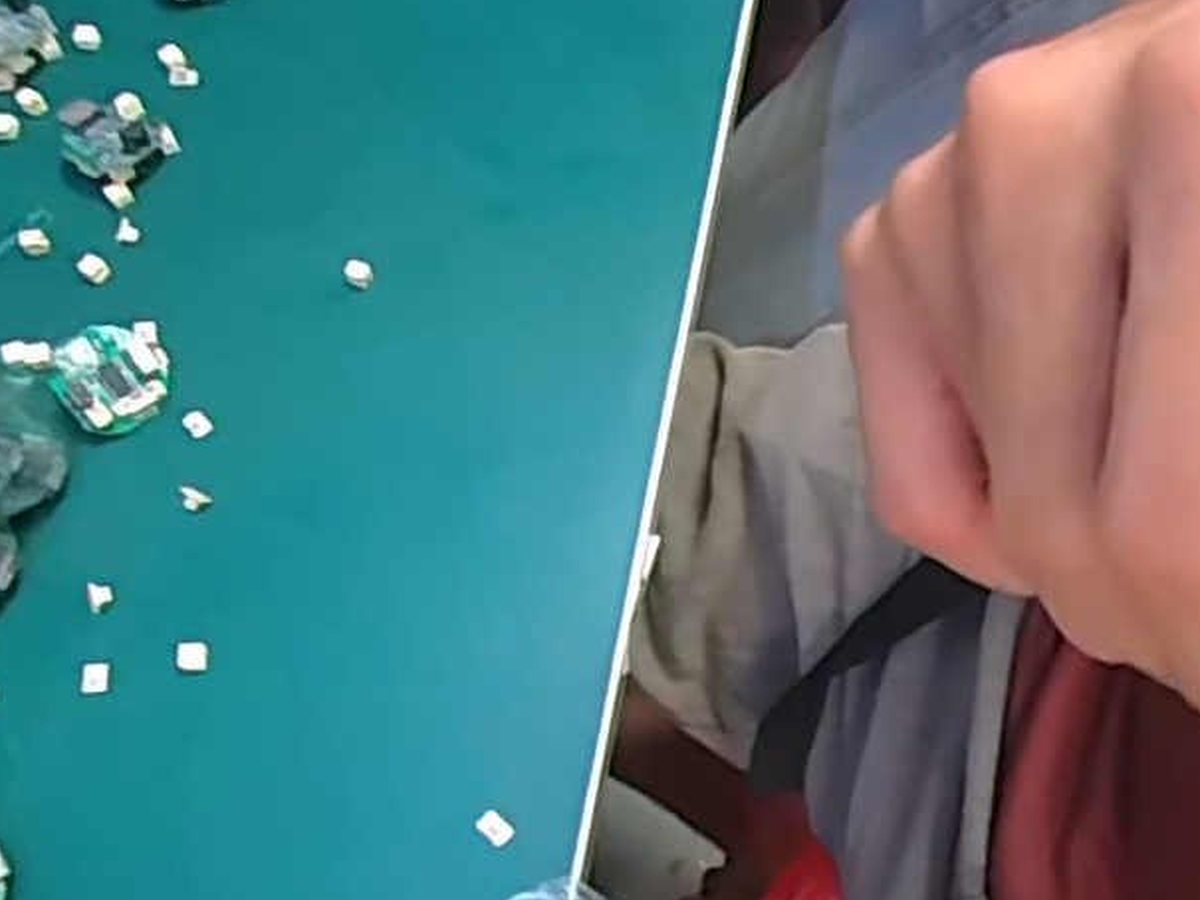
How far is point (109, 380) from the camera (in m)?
0.291
